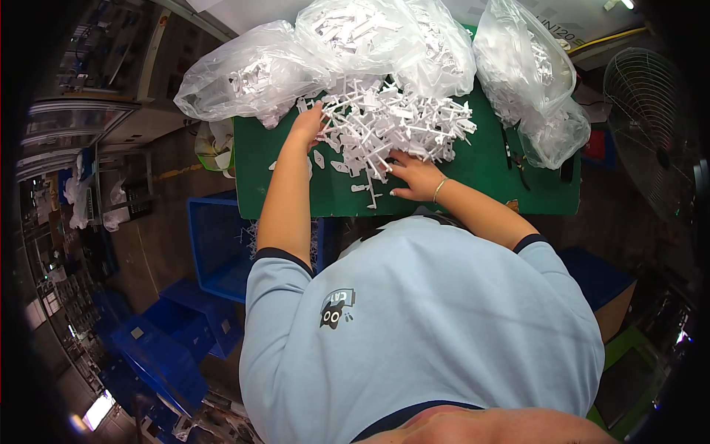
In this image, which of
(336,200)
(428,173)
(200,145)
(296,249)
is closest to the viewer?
(296,249)

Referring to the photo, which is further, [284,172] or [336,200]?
[336,200]

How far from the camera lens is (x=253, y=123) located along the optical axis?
1.890 feet

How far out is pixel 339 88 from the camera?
48.3 cm

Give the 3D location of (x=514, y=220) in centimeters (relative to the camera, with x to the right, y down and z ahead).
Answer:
(27.1, 0.6, 33.8)

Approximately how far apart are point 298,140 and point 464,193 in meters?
0.335

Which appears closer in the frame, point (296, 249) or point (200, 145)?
point (296, 249)

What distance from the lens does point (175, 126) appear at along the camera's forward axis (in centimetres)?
119.0

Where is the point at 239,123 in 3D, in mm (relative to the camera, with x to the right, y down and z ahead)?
(-377, -287, 579)

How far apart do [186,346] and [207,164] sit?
1426mm

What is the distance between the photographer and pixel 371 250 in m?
0.288

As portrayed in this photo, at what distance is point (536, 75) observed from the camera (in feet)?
0.952

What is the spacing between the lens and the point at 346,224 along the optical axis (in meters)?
1.344

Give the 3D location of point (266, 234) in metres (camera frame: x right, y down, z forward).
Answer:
(-0.159, 0.027, 0.351)

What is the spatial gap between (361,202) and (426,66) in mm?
375

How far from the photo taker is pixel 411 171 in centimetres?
47.8

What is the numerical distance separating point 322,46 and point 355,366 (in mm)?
521

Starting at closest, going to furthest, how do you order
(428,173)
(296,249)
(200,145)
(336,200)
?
(296,249)
(428,173)
(336,200)
(200,145)

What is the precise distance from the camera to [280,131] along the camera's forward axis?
22.69 inches

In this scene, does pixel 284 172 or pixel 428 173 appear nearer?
pixel 284 172

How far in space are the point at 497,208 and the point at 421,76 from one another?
0.282 meters

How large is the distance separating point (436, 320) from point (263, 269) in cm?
24.6

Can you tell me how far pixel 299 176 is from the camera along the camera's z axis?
395 mm
